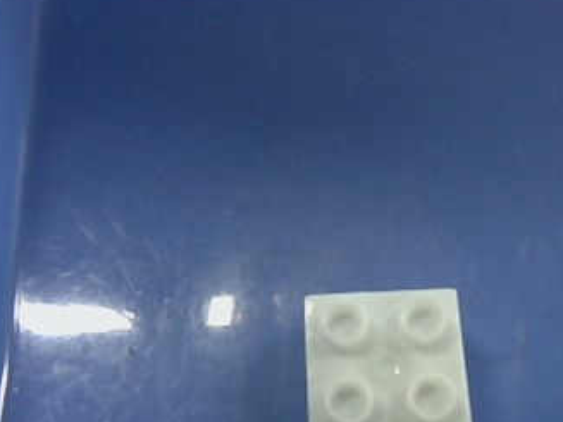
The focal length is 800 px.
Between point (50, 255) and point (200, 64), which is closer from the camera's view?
point (50, 255)

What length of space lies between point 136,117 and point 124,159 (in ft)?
0.041

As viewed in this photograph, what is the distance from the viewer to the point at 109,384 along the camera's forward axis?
0.593 feet

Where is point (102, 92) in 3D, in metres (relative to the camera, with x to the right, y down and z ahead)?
(-0.046, -0.031, 0.218)

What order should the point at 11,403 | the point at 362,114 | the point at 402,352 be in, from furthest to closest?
1. the point at 362,114
2. the point at 11,403
3. the point at 402,352

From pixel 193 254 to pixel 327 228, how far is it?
33 millimetres

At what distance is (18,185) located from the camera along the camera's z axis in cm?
20.7

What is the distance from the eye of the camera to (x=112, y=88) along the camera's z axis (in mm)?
218

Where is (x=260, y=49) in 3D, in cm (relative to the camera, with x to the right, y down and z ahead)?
(-0.5, -4.3, 22.1)

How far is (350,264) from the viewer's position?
19.1cm

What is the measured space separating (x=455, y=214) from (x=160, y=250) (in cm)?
7.2

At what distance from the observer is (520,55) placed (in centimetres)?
21.6

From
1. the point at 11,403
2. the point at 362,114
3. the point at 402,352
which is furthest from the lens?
the point at 362,114

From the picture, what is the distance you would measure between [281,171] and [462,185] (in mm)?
45

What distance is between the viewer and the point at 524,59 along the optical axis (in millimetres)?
215

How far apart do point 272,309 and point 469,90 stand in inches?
3.11

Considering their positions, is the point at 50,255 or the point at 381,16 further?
the point at 381,16

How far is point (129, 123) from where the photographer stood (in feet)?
0.699

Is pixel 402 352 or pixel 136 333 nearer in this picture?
pixel 402 352

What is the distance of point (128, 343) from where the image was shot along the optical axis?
185 mm

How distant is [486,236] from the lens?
192 mm

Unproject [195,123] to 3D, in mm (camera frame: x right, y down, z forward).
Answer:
(-22, -22, 212)

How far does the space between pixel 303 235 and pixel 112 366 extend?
0.177ft
